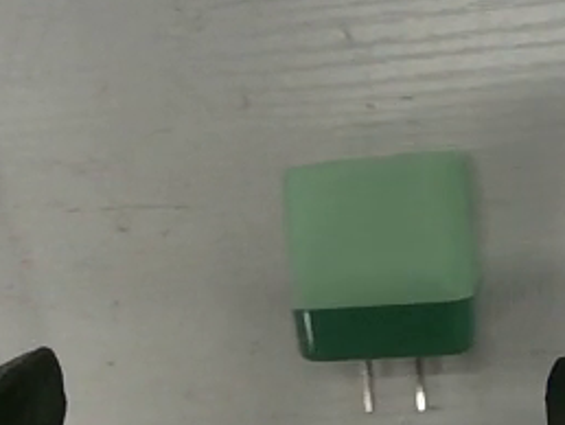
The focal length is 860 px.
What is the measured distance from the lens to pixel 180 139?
0.737ft

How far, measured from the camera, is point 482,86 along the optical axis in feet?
0.664

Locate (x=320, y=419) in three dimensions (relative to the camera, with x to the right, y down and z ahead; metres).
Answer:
(0.010, 0.055, 0.224)

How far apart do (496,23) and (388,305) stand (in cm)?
7.1

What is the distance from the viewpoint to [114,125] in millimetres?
229

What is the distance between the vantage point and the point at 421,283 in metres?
0.184

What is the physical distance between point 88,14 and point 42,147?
1.47 inches

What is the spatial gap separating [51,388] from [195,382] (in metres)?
0.085

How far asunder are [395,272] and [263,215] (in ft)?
0.157

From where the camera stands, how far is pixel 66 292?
24.0cm

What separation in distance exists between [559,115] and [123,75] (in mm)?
109

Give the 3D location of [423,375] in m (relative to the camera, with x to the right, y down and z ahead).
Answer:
(0.036, 0.042, 0.215)

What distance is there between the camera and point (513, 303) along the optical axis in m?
0.207

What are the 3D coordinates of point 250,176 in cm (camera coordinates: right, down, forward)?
(-0.8, -0.9, 22.1)

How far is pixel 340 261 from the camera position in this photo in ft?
0.621

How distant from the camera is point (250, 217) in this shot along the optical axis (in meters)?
0.222

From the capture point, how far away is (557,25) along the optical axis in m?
0.196

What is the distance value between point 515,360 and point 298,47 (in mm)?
94
